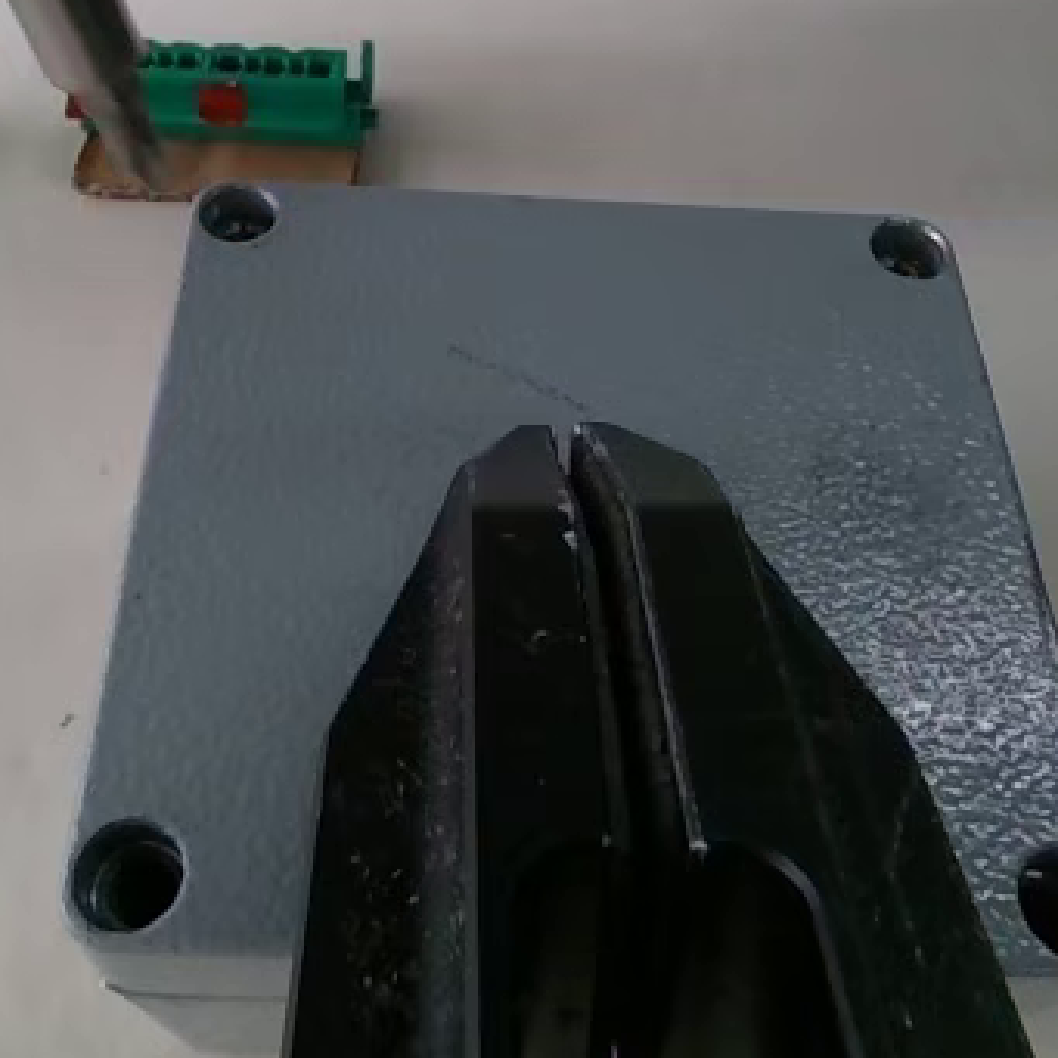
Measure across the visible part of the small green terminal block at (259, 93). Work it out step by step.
Actual size ≈ 1.5 cm
Endpoints: (259, 48), (259, 141)
Apparent size = 141 − 48 = 93 px
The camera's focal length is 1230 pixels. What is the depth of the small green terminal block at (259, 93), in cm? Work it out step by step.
Distance = focal length × actual size ÷ apparent size = 1230 × 1.5 ÷ 93 = 19.8 cm
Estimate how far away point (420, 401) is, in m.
0.110
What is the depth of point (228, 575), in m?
0.099
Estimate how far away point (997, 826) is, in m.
0.090
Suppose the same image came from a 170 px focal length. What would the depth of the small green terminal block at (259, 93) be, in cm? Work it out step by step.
Distance = focal length × actual size ÷ apparent size = 170 × 1.5 ÷ 93 = 2.7 cm
